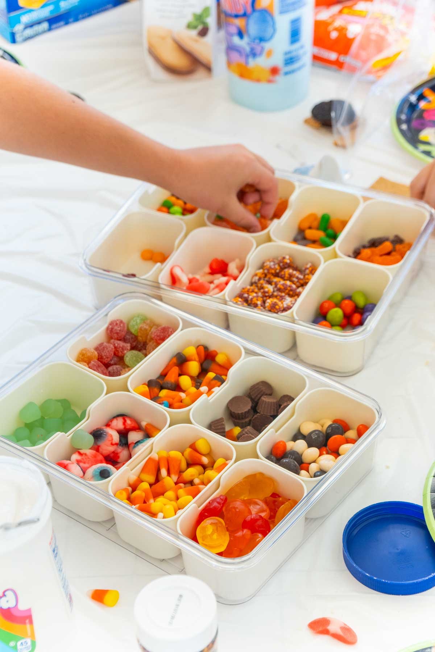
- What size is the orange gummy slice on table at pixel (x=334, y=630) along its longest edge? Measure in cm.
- 3.6 cm or so.
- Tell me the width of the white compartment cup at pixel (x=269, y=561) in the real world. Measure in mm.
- Approximately 79 mm.
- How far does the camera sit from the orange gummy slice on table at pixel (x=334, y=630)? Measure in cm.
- The orange gummy slice on table at pixel (x=334, y=630) sits about 79.1 cm away.
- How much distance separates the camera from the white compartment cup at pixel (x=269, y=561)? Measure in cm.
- The depth is 81.4 cm.
